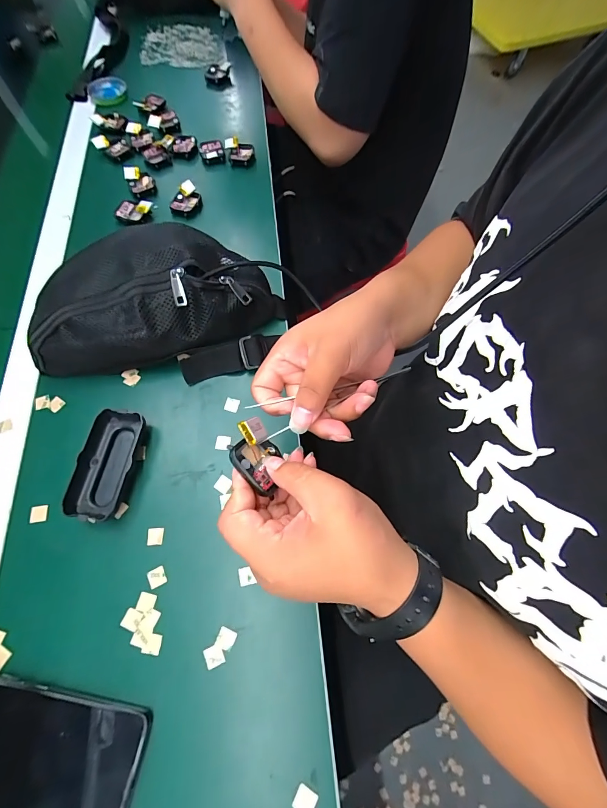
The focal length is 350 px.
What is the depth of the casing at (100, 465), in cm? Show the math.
Edges: (127, 412), (88, 522)
Physical size ≈ 12.0 cm
Size in the image = √((127 − 88)² + (522 − 412)²) = 117 px
Depth = focal length × physical size ÷ size in the image = 350 × 12.0 ÷ 117 = 35.9 cm
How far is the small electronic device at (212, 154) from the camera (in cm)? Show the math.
Edges: (199, 152), (225, 152)
Physical size ≈ 4.2 cm
Size in the image = 225 − 199 = 26 px
Depth = focal length × physical size ÷ size in the image = 350 × 4.2 ÷ 26 = 56.5 cm
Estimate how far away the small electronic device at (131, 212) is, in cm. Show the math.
Edges: (114, 213), (151, 212)
Physical size ≈ 5.3 cm
Size in the image = √((151 − 114)² + (213 − 212)²) = 37 px
Depth = focal length × physical size ÷ size in the image = 350 × 5.3 ÷ 37 = 50.1 cm
